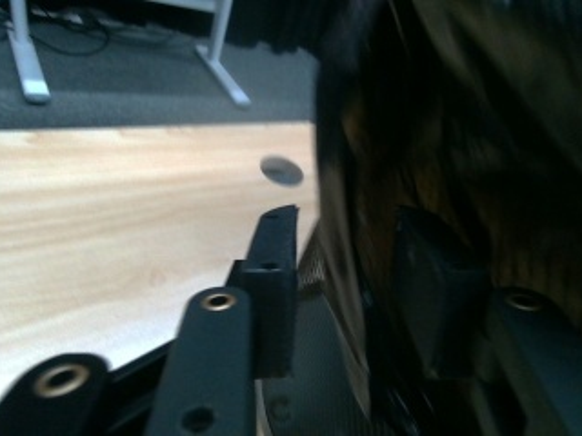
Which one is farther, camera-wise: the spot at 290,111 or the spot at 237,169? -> spot at 290,111
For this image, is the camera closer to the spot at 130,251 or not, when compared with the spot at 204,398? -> No.
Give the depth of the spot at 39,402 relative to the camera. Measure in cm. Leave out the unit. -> 5.2
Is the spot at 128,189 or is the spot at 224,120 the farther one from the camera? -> spot at 224,120
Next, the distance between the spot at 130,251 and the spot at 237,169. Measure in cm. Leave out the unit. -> 14.8
